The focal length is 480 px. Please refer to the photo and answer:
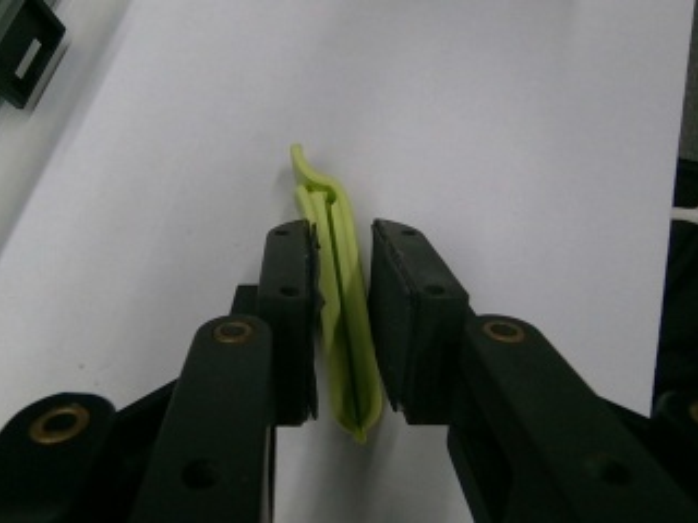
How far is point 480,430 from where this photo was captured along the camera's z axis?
0.069 metres

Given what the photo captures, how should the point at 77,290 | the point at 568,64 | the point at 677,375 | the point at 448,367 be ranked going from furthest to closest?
the point at 677,375, the point at 568,64, the point at 77,290, the point at 448,367

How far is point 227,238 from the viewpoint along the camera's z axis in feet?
0.383

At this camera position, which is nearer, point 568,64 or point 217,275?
point 217,275

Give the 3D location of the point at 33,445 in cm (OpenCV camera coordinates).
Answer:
(-3.5, 2.1, 5.0)

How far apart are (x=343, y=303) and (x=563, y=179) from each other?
7.0 cm

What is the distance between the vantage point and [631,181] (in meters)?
0.127

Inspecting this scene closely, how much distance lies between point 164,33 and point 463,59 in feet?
0.283

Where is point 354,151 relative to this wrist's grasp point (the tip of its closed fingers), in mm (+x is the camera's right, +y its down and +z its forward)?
(1, -31, 13)

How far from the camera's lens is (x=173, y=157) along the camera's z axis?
122 mm

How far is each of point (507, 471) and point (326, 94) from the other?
0.103 m

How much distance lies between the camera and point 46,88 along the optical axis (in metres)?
0.127

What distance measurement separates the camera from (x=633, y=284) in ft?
0.391

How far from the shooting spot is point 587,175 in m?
0.127

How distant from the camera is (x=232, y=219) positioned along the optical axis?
11.8 cm

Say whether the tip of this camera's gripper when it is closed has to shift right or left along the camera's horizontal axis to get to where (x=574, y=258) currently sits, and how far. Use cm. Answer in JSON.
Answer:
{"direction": "right", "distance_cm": 5.4}

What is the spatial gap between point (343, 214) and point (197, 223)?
0.137ft

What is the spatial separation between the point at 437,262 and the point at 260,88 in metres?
0.077

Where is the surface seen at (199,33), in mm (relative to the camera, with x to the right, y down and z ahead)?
(-44, -66, 134)

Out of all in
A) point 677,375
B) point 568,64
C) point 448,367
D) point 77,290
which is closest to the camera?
point 448,367

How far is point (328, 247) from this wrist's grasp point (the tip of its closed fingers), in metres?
0.015

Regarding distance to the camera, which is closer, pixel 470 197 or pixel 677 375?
pixel 470 197

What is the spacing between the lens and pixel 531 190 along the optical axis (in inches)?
4.91

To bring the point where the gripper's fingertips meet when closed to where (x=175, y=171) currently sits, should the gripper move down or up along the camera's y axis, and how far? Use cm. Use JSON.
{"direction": "up", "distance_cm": 2.6}

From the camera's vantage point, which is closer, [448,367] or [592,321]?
[448,367]

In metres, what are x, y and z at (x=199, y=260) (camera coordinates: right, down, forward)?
(-0.037, 0.000, 0.115)

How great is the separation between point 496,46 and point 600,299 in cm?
7.5
